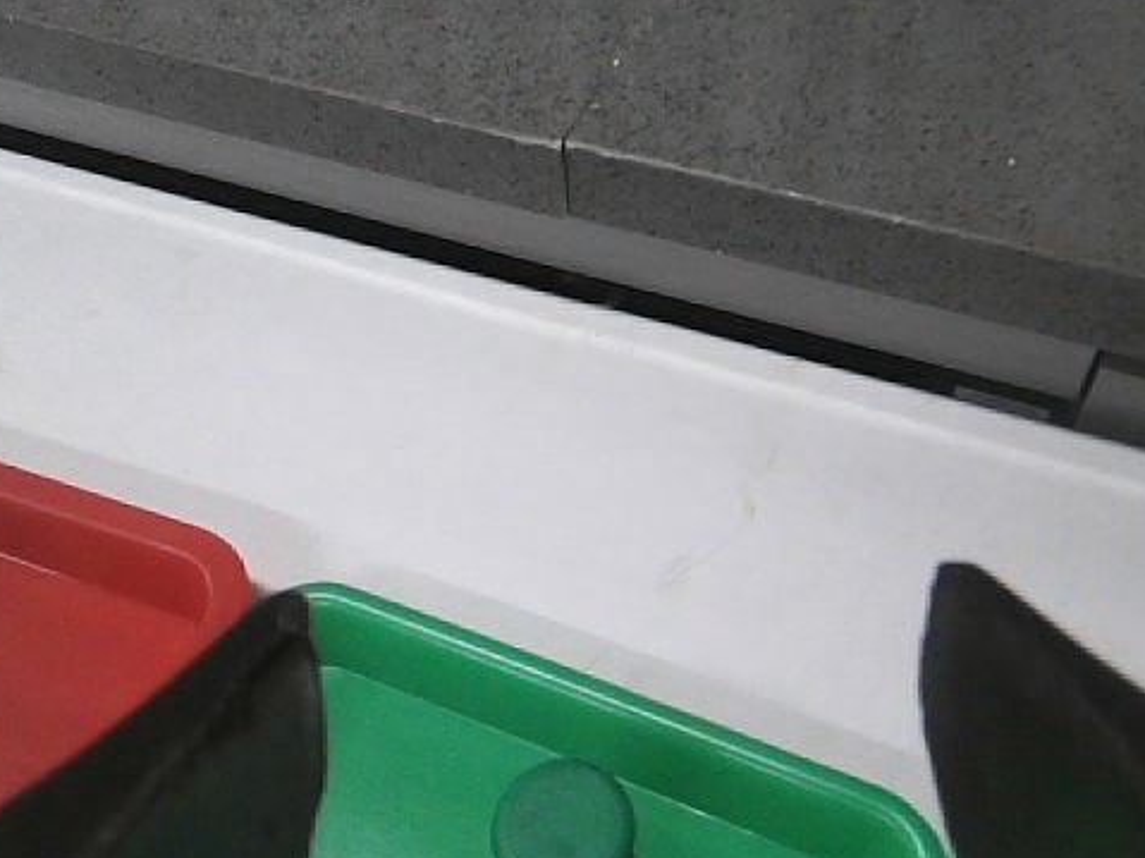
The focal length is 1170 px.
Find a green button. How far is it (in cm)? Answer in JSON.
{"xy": [562, 825], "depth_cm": 31.3}
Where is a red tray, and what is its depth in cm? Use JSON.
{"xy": [58, 601], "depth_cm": 45.6}
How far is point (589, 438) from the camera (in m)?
0.503
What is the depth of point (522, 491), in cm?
48.6
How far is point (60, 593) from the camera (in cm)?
45.7
